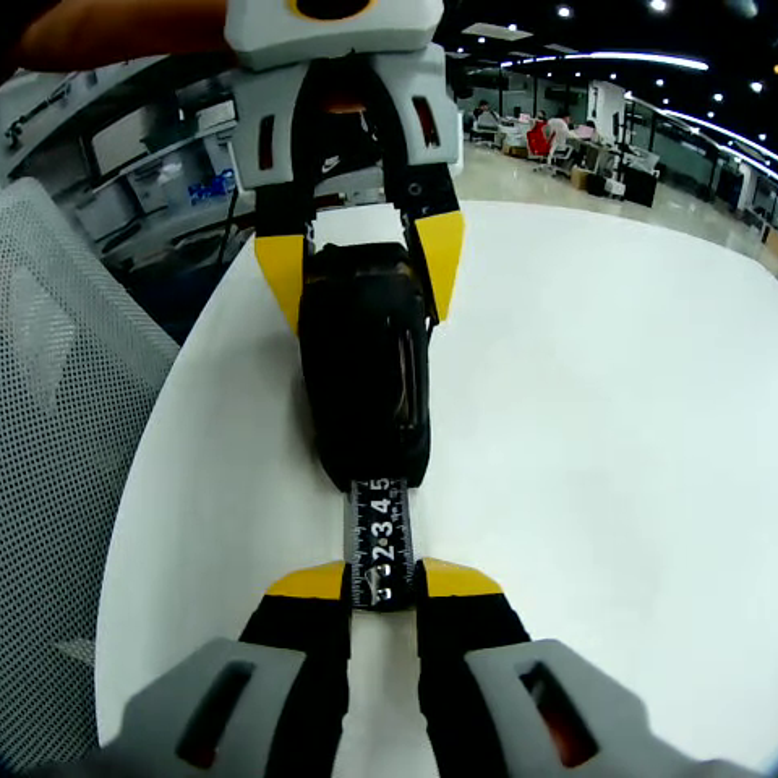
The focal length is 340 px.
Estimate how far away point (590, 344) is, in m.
0.206
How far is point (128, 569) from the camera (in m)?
0.121
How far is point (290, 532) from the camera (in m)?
0.137
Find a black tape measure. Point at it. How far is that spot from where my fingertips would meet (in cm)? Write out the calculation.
Where the fingertips would meet: at (396, 557), depth ≈ 12.5 cm
Black tape measure: at (383, 543), depth ≈ 11.6 cm
Ahead = object depth - fingertip depth = 11.6 - 12.5 = -0.9 cm
Right of the fingertips ≈ -0.5 cm
Down from the fingertips ≈ -1.1 cm
Total distance = √(ahead² + right² + down²) = √((-0.9)² + (-0.5)² + (-1.1)²) = 1.5 cm
